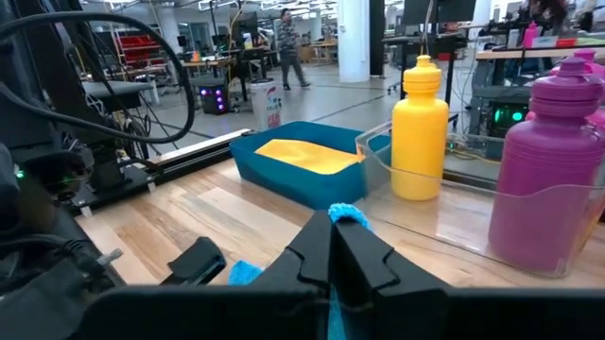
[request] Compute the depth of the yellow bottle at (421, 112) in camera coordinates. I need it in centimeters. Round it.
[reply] Approximately 40 cm.
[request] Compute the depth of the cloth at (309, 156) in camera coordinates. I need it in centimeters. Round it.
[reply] Approximately 57 cm.
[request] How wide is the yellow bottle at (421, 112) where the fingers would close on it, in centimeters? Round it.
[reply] Somewhere near 7 cm.
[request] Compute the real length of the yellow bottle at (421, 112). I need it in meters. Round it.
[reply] Approximately 0.18 m.
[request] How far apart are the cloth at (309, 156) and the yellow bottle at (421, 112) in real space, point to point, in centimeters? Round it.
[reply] It's about 22 cm.
